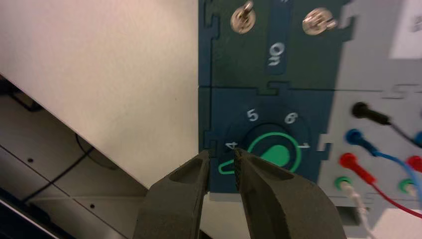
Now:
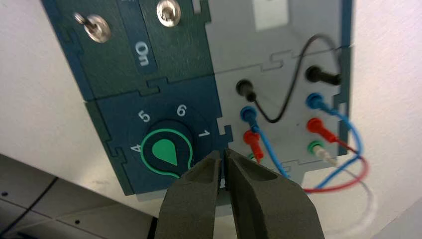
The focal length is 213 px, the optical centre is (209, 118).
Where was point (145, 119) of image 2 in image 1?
[252, 118]
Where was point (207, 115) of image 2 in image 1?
[313, 129]
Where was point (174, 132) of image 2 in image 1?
[290, 139]
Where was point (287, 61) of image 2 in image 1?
[409, 94]
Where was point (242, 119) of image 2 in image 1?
[347, 140]
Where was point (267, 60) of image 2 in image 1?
[390, 89]
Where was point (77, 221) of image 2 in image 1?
[92, 205]
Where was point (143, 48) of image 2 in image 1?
[278, 49]
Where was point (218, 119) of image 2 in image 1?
[321, 135]
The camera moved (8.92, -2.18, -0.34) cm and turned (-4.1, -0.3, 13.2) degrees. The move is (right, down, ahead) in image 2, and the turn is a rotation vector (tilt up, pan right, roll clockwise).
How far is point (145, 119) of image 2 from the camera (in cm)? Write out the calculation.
Match in image 1: (252, 118)
Lens distortion: small
Corrected for the turn = (252, 118) rotated by (4.1, 0.3, -13.2) degrees = (250, 93)
Shift in x = 250 − 145 = 105 px
Pixels from centre = 250 − 209 = 41 px
Depth = (focal length × move right − pixels from centre × move ahead) / shift = (213 × 8.92 − 41 × (-0.34)) / 105 = (1899.96 − (-13.94)) / 105 = 1913.9 / 105 = 18.2 cm
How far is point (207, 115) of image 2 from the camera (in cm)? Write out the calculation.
Match in image 1: (313, 129)
Lens distortion: small
Corrected for the turn = (313, 129) rotated by (4.1, 0.3, -13.2) degrees = (313, 90)
Shift in x = 313 − 207 = 106 px
Pixels from centre = 313 − 209 = 104 px
Depth = (focal length × move right − pixels from centre × move ahead) / shift = (213 × 8.92 − 104 × (-0.34)) / 106 = (1899.96 − (-35.36)) / 106 = 1935.32 / 106 = 18.3 cm
